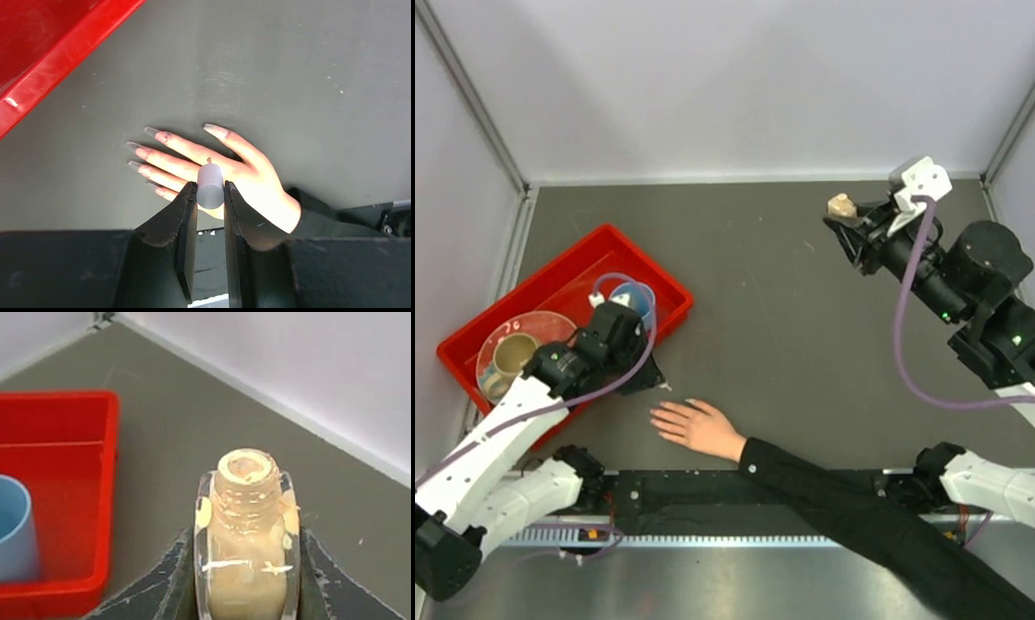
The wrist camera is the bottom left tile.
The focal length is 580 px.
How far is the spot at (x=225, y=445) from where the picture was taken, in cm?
79.4 cm
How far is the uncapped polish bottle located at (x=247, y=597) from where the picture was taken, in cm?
10.9 cm
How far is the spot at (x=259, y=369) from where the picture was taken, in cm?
86.8 cm
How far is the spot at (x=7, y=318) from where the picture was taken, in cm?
93.3 cm
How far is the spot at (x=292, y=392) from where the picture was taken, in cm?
84.3 cm
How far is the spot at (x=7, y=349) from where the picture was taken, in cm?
96.2 cm
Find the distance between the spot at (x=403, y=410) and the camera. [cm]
72.5 cm
